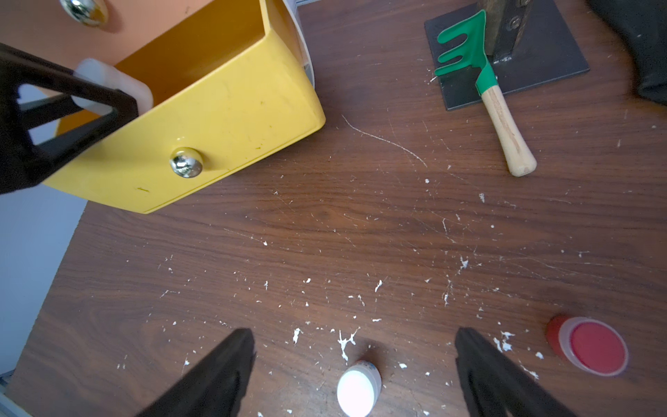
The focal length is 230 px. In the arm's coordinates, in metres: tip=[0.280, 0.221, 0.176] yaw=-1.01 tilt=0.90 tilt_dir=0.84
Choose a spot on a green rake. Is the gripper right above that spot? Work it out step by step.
Green rake: at (483, 86)
Spot straight below the gripper: (395, 325)
Error right in the picture ≈ 0.114 m
Error up in the picture ≈ 0.219 m
Picture right, in the arm's axes = (cos(yaw), sin(yaw)) = (cos(-1.01), sin(-1.01)) = (0.532, -0.847)
Picture up, in the arm's axes = (-sin(yaw), cos(yaw)) = (0.847, 0.532)
Move = error right · picture right + error up · picture up = 0.114 · (0.532, -0.847) + 0.219 · (0.847, 0.532) = (0.246, 0.020) m
New position = tip + move = (0.280, 0.221) + (0.246, 0.020) = (0.526, 0.241) m
Distance to move = √(0.246² + 0.020²) = 0.247 m
Lined up (within 0.02 m)? 0.247 ≥ 0.02, so no
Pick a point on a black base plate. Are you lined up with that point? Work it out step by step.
Black base plate: at (541, 53)
Spot straight below the gripper: (395, 325)
Error right in the picture ≈ 0.188 m
Error up in the picture ≈ 0.271 m
Picture right, in the arm's axes = (cos(yaw), sin(yaw)) = (cos(-1.01), sin(-1.01)) = (0.532, -0.847)
Picture up, in the arm's axes = (-sin(yaw), cos(yaw)) = (0.847, 0.532)
Move = error right · picture right + error up · picture up = 0.188 · (0.532, -0.847) + 0.271 · (0.847, 0.532) = (0.330, -0.015) m
New position = tip + move = (0.280, 0.221) + (0.330, -0.015) = (0.610, 0.206) m
Distance to move = √(0.330² + (-0.015)²) = 0.330 m
Lined up (within 0.02 m)? 0.330 ≥ 0.02, so no
